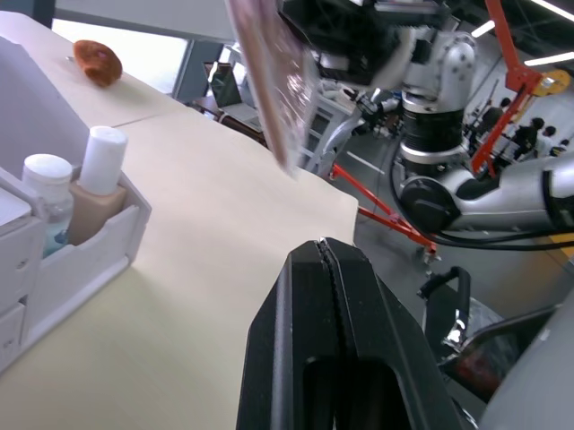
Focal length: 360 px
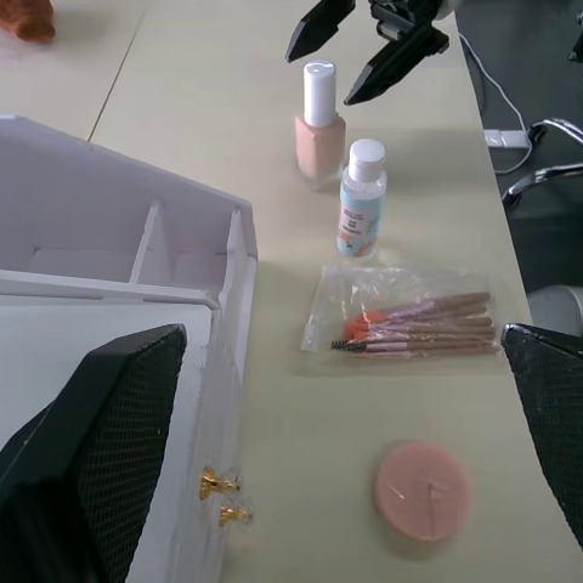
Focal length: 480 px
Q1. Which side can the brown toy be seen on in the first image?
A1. Left.

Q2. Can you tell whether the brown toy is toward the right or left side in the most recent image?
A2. Left.

